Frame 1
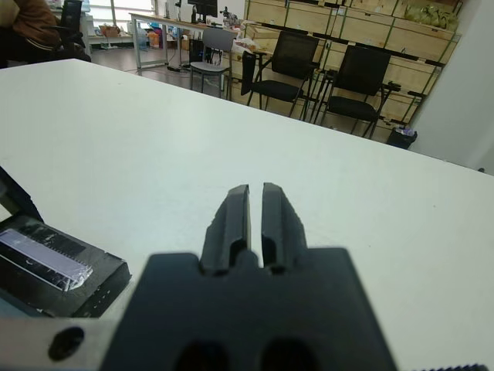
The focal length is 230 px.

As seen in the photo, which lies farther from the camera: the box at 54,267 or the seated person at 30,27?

seated person

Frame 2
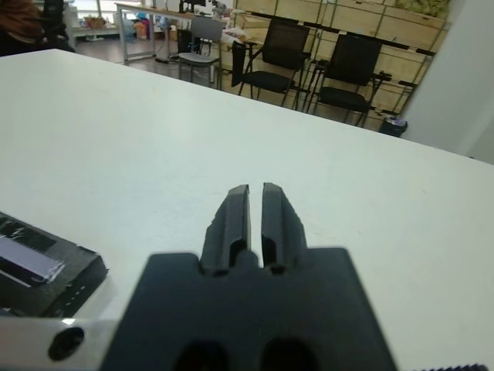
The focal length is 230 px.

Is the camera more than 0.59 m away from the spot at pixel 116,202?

no

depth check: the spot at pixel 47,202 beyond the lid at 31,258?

yes

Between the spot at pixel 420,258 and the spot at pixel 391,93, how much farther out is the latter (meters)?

2.28

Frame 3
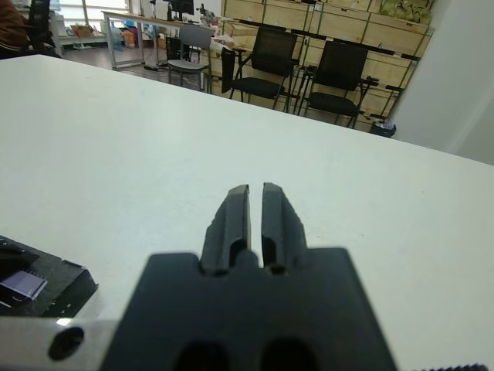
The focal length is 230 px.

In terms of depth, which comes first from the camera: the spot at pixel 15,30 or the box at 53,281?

box at 53,281

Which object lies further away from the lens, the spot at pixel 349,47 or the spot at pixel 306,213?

spot at pixel 349,47

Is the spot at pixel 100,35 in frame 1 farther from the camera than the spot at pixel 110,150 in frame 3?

yes

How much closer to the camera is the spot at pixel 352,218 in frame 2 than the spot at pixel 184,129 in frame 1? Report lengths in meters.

0.18

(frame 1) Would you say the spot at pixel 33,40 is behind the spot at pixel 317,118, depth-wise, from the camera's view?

no

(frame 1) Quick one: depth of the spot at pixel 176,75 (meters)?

3.74

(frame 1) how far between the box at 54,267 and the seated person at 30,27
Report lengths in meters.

2.38

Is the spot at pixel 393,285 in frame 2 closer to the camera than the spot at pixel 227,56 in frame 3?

yes

